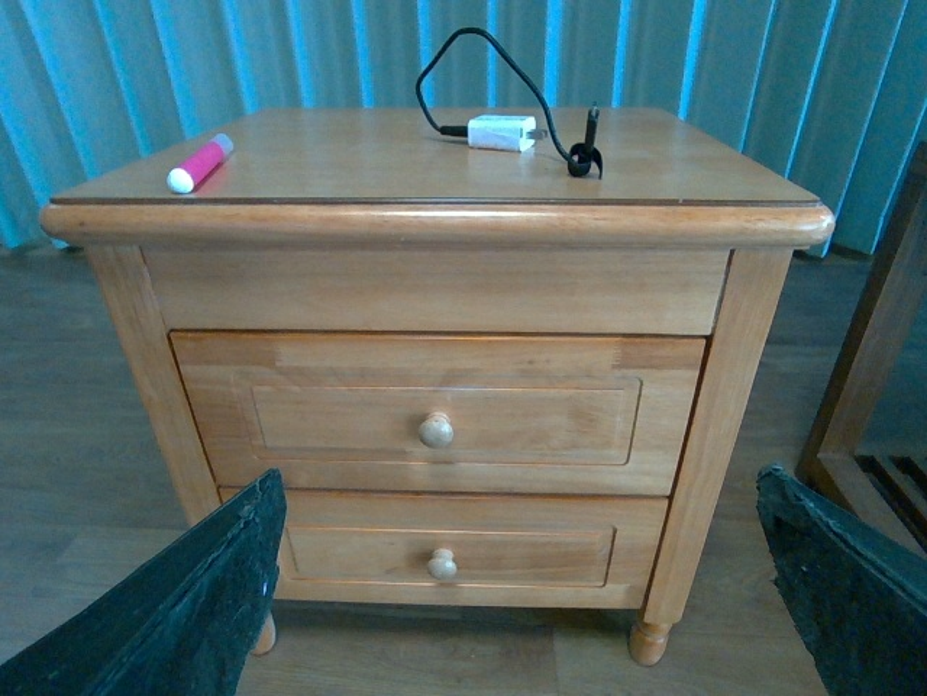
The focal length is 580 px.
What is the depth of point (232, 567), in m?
0.080
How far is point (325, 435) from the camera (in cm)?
44.0
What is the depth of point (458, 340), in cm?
39.0
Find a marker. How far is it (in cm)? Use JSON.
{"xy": [200, 163], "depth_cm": 38.3}
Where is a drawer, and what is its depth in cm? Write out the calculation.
Location: (435, 412)
Opposite edges: (193, 409), (687, 417)
Size in pixels = sqrt((687 - 193)^2 + (417 - 409)^2) = 494 px
True size ≈ 36.7 cm
Distance from the camera = focal length * true size / size in pixels = 580 * 36.7 / 494 = 43.1 cm
